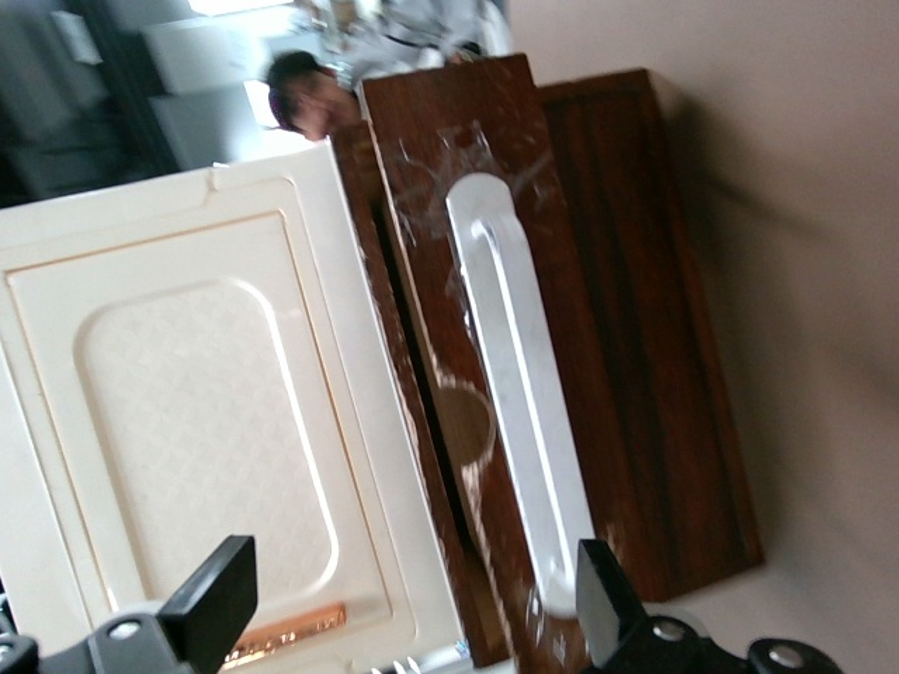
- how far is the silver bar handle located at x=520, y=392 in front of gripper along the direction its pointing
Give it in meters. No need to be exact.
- 0.07 meters
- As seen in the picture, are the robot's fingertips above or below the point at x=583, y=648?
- Above
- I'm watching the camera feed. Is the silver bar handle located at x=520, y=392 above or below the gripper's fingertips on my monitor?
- Above
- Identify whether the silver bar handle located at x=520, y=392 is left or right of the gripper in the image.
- Right
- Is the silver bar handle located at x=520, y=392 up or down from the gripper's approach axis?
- Up
